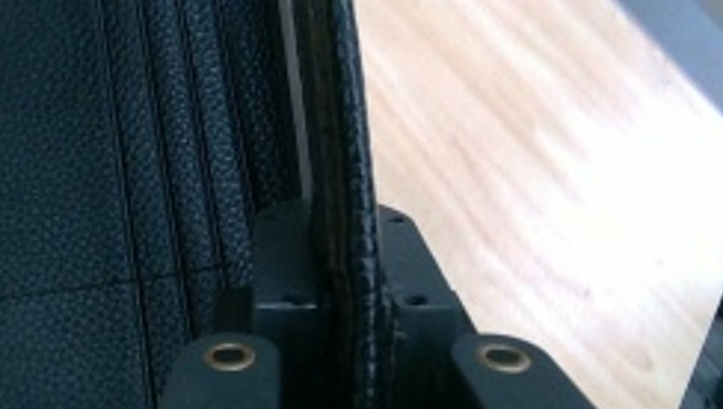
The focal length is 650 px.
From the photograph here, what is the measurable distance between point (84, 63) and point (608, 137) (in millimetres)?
313

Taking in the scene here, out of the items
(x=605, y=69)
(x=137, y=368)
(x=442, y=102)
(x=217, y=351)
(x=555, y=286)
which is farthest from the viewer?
(x=605, y=69)

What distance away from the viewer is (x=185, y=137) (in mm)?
157

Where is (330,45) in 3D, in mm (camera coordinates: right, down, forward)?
(-4, -19, 78)

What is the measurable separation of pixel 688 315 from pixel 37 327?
0.32 m

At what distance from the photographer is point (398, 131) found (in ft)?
0.99

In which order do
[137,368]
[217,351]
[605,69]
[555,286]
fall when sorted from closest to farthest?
[217,351] < [137,368] < [555,286] < [605,69]

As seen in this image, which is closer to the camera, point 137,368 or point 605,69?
point 137,368

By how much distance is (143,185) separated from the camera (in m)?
0.15

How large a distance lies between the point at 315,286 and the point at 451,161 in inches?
9.23

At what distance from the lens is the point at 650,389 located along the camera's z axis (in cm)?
30.7

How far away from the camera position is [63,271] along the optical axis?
0.491ft

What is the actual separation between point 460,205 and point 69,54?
0.616 feet

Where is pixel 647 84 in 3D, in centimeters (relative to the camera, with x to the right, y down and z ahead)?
(18.3, -7.8, 44.6)

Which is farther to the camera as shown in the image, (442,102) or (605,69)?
(605,69)

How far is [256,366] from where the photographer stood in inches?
2.64

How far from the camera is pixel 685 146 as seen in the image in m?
0.43

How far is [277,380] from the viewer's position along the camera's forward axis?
65 millimetres

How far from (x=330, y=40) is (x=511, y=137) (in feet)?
0.91

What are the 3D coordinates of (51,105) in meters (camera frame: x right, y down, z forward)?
(-0.080, -0.026, 0.157)

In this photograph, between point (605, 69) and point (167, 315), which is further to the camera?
point (605, 69)

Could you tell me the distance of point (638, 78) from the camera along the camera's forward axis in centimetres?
44.3

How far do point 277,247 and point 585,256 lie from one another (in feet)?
0.87
